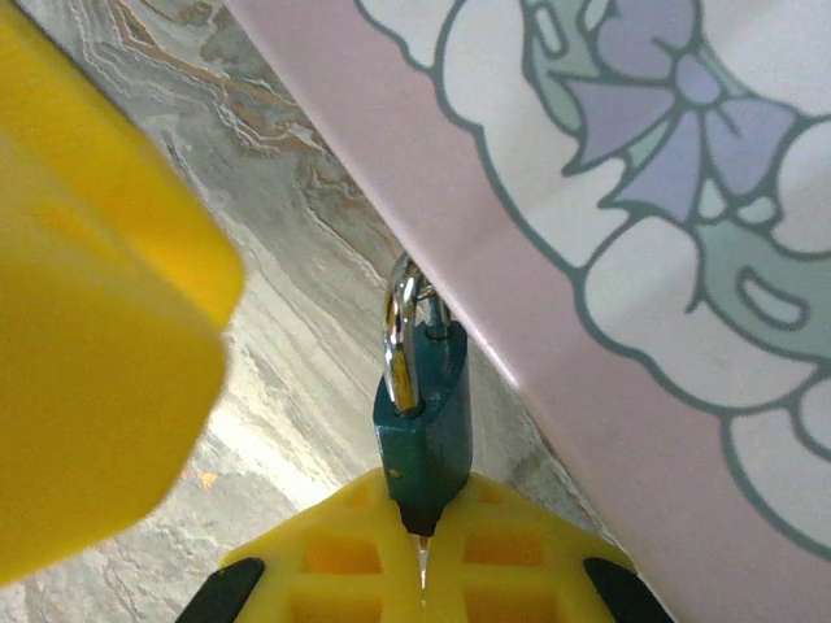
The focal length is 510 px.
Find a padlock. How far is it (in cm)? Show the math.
Position in the image: (422, 396)
Edge pixels: (375, 397), (469, 392)
Apparent span = sqrt((469 - 375)**2 + (397 - 392)**2) = 94 px
True span ~ 1.5 cm
Distance from the camera = focal length * true span / apparent span = 510 * 1.5 / 94 = 8.1 cm
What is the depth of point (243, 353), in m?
0.128
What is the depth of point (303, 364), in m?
0.126
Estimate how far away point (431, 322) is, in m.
0.078
